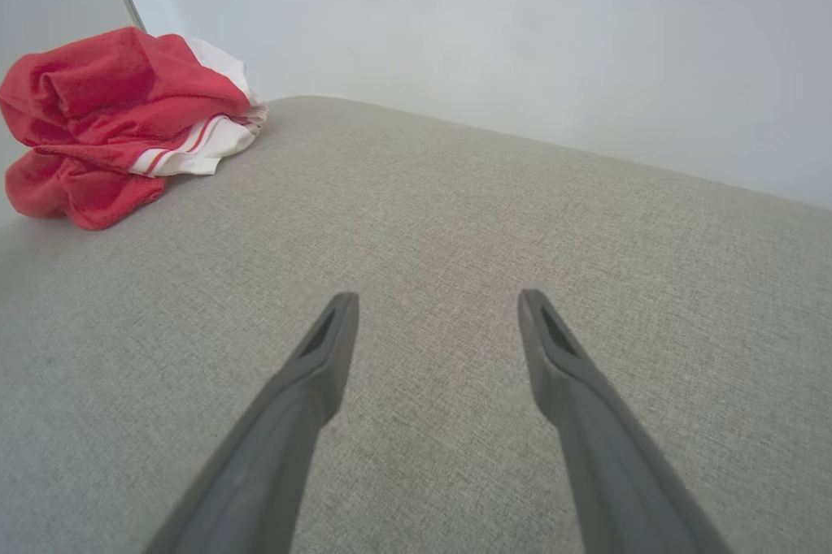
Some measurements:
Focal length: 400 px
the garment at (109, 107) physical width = 7 in
